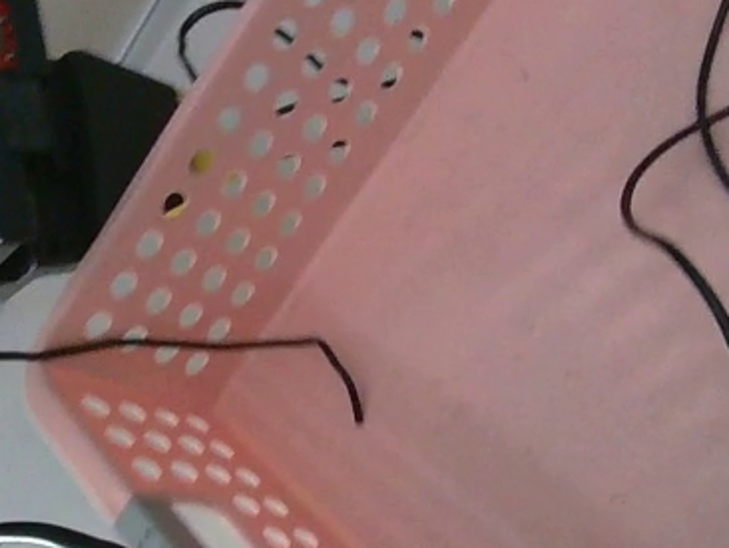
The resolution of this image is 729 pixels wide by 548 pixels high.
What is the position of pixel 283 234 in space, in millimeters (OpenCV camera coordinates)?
(-28, -13, 272)

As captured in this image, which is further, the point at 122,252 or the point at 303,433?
the point at 303,433

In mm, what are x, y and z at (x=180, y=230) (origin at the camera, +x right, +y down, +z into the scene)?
(-57, -13, 238)

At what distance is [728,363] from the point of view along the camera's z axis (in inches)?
8.52

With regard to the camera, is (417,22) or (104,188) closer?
(104,188)

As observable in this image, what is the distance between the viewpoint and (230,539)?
0.214 meters

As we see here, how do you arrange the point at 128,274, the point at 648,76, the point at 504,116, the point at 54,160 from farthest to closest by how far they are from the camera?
the point at 504,116 → the point at 648,76 → the point at 128,274 → the point at 54,160

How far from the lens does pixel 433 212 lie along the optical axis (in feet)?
0.910

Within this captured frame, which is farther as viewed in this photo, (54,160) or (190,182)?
(190,182)

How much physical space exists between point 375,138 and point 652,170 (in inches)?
3.62

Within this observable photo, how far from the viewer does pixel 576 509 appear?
221 millimetres

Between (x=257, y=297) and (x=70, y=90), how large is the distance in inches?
3.80

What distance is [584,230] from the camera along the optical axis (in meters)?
0.249

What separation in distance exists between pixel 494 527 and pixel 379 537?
0.125 feet

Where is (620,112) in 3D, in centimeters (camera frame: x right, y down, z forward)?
(7.8, -4.9, 25.6)

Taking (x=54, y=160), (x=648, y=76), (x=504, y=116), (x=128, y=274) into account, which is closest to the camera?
(x=54, y=160)

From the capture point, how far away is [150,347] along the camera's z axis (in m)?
0.247

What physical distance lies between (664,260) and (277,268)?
12.3 centimetres

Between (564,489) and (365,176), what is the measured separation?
0.424 feet

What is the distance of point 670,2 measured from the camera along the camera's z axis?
0.857 feet

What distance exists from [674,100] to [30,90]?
0.605 ft

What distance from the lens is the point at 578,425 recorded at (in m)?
0.229

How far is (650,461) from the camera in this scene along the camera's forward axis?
0.711ft
